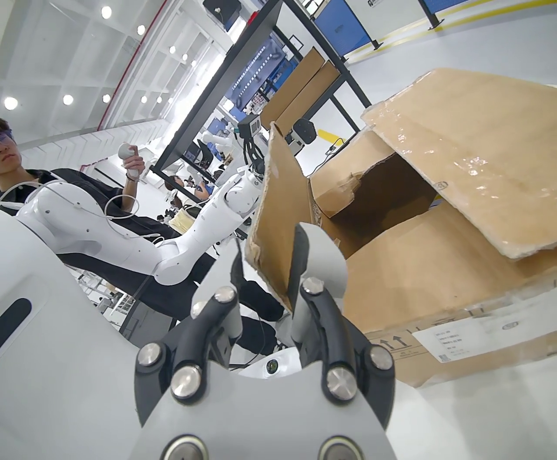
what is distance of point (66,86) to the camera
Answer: Its depth is about 311.1 centimeters.
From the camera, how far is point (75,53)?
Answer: Its depth is about 289.9 centimeters.
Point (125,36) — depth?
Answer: The camera is 348.8 centimeters from point (125,36).
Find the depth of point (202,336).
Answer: 6.7 centimeters.
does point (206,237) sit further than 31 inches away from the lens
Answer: No
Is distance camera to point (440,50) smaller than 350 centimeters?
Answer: Yes
